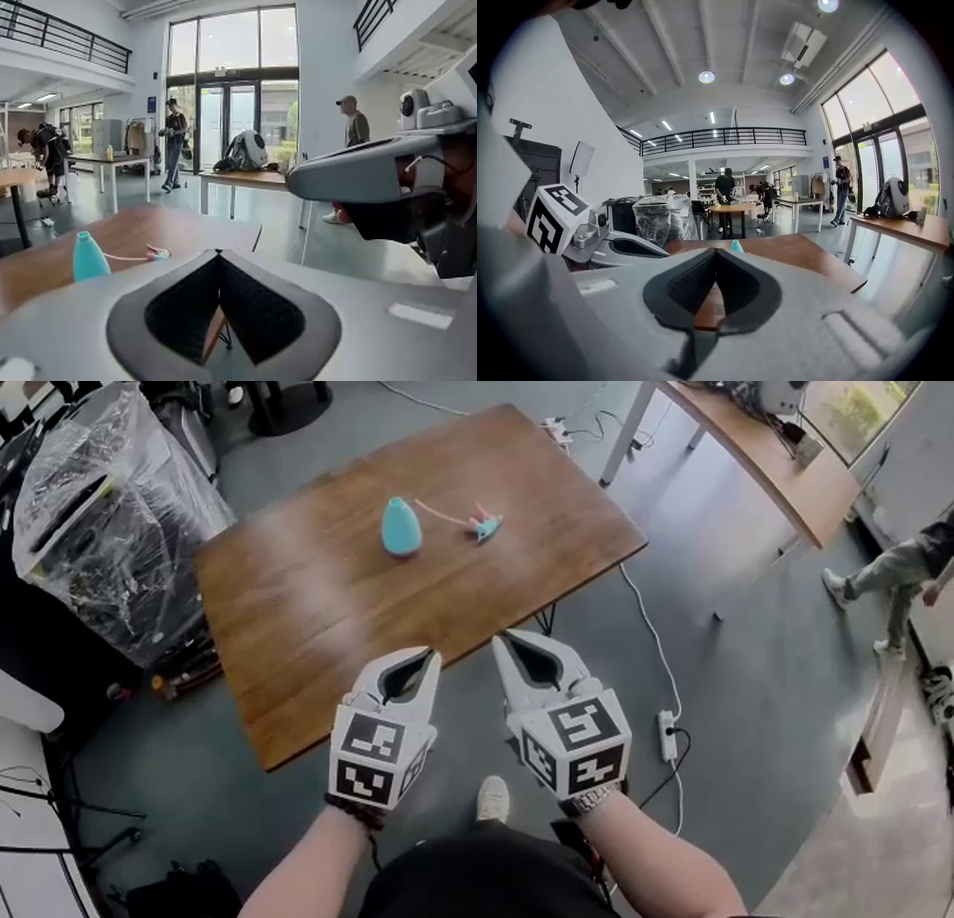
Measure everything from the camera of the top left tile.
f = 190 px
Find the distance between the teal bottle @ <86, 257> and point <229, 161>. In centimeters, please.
151.7 cm

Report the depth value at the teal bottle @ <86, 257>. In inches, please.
12.2 in

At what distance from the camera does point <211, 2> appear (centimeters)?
336.9 cm

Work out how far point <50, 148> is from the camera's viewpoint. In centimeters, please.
226.7 cm

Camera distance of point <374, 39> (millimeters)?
2195 mm

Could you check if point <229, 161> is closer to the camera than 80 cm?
no

